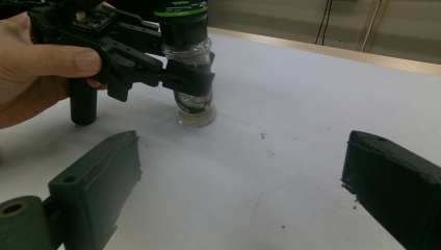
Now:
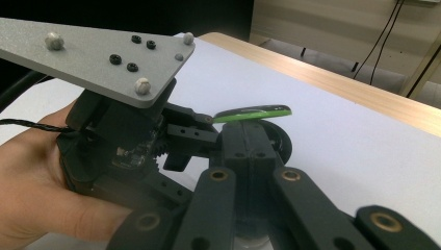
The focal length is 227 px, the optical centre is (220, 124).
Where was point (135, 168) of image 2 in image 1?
[91, 28]
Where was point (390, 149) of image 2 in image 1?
[308, 67]
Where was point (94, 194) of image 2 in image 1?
[57, 42]
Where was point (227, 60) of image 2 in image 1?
hidden
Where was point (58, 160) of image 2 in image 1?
[26, 36]
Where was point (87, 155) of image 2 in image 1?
[50, 18]
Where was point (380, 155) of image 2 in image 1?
[300, 71]
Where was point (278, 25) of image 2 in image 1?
[234, 30]
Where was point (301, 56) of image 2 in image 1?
hidden
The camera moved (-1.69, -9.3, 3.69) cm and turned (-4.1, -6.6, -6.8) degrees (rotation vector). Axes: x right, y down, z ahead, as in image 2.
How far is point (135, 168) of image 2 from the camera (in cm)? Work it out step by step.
Same point in image 1: (91, 28)
Lens distortion: small
With the camera's turn undone = (91, 28) rotated by (4.1, 6.6, 6.8) degrees = (132, 1)
Disparity in y = 1 − 168 = -167 px
Pixels from centre = 1 − 124 = -123 px
Depth = (focal length × move down − pixels from centre × move ahead) ÷ disparity = (227 × (-9.3) − (-123) × 3.69) ÷ (-167) = (-2111.1 − (-453.87)) ÷ (-167) = -1657.23 ÷ (-167) = 9.9 cm
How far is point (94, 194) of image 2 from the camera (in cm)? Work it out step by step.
Same point in image 1: (57, 42)
Lens distortion: small
With the camera's turn undone = (57, 42) rotated by (4.1, 6.6, 6.8) degrees = (101, 13)
Disparity in y = 13 − 194 = -181 px
Pixels from centre = 13 − 124 = -111 px
Depth = (focal length × move down − pixels from centre × move ahead) ÷ disparity = (227 × (-9.3) − (-111) × 3.69) ÷ (-181) = (-2111.1 − (-409.59)) ÷ (-181) = -1701.51 ÷ (-181) = 9.4 cm
